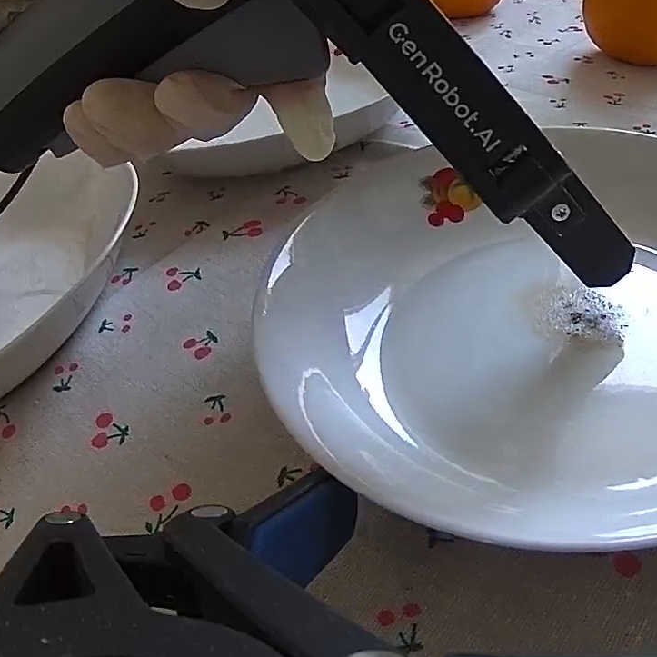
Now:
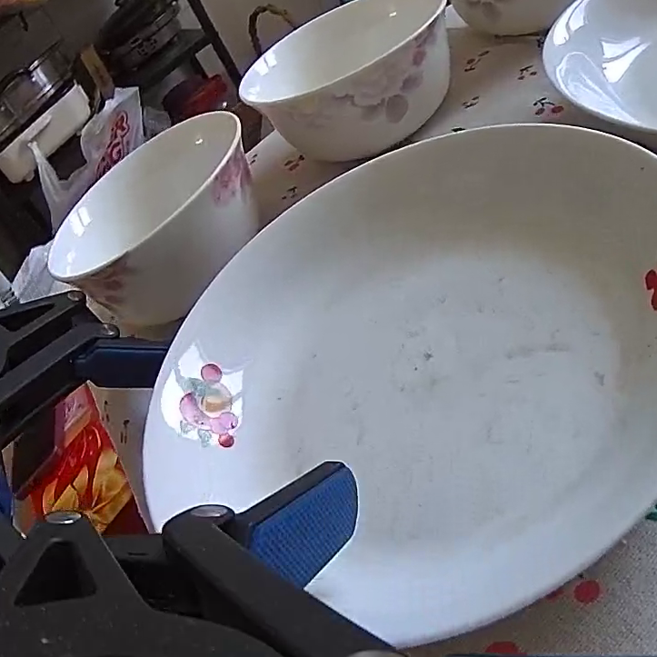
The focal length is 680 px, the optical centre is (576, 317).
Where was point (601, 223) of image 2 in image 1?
[96, 212]
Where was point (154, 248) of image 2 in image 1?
out of view
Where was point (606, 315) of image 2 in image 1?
[80, 272]
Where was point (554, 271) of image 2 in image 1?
[66, 247]
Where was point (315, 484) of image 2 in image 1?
on the gripper
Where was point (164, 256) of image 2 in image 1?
out of view
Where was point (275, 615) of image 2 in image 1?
on the gripper
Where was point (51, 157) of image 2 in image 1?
out of view
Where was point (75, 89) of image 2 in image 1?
out of view
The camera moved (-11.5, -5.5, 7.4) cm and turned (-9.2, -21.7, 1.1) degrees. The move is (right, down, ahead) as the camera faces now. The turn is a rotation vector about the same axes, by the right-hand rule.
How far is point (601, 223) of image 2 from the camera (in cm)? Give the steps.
Same point in image 1: (96, 212)
Lens distortion: too large to triangulate
Estimated depth ≈ 21.2 cm
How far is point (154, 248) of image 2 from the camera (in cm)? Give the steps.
Same point in image 1: out of view, so can't triangulate
Estimated depth ≈ 22.0 cm
